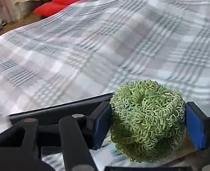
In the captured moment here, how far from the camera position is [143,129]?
0.119 m

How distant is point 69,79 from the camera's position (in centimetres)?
37.7

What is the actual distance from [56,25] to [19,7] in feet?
5.861

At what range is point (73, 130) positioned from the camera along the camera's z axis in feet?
0.290

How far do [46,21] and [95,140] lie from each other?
594mm

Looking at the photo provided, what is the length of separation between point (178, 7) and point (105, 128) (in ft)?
1.356

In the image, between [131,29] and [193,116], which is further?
[131,29]

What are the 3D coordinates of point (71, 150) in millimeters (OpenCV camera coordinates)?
(-12, 22, 74)

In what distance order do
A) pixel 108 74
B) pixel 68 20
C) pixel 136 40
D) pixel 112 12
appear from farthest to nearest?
pixel 68 20
pixel 112 12
pixel 136 40
pixel 108 74

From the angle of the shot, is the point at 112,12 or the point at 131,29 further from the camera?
the point at 112,12

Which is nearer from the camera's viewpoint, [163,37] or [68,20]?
[163,37]

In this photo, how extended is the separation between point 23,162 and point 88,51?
343 millimetres

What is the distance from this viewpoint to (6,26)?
2.171 meters

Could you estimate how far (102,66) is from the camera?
38.2cm

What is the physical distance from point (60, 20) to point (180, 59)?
389mm

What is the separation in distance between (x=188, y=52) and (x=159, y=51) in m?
0.054

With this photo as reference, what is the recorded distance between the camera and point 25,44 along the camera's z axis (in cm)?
53.6

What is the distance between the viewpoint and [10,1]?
6.676 feet

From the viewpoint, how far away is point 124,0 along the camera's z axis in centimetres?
49.9

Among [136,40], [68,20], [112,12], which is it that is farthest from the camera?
[68,20]

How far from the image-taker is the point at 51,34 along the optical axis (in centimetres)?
55.0

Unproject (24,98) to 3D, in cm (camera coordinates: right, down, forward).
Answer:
(-14.1, 2.6, 37.0)

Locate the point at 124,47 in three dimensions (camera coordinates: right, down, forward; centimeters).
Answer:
(3.5, -7.0, 40.4)
